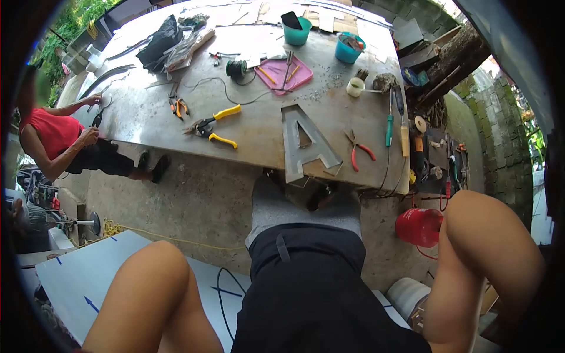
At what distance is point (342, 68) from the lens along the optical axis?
0.67m

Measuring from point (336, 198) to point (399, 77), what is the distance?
2.318 feet

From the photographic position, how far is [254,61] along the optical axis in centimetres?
64.4

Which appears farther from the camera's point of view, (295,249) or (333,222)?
(333,222)

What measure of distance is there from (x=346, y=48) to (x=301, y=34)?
0.695 ft

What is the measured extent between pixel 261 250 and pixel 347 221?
0.32 meters

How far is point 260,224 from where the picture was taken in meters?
0.59

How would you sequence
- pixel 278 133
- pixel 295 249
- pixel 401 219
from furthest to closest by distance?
pixel 401 219 → pixel 278 133 → pixel 295 249

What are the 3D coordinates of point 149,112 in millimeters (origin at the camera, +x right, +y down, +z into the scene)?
(-610, -286, 621)

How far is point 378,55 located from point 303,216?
2.899 ft

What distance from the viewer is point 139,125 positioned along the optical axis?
61.3 centimetres

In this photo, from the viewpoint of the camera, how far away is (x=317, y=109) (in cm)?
64.0

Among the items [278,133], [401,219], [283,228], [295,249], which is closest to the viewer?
[295,249]

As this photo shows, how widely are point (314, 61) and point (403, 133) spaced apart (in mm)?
482

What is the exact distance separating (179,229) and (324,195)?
1.19 m

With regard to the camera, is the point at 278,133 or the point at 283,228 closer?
the point at 283,228

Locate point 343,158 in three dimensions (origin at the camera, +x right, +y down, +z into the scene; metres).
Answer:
(0.211, -0.059, 0.613)

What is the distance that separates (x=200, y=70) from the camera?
64.7 centimetres

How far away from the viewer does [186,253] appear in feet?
4.14

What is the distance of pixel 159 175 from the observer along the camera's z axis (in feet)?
4.24

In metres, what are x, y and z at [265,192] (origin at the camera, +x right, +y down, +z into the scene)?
(-0.075, 0.073, 0.760)

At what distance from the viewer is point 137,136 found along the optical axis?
60.4cm

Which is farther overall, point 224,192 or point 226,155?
point 224,192
